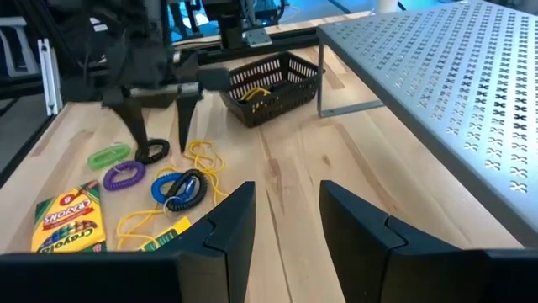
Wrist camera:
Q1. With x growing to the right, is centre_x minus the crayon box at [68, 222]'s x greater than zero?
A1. yes

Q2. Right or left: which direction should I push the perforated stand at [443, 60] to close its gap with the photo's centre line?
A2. left

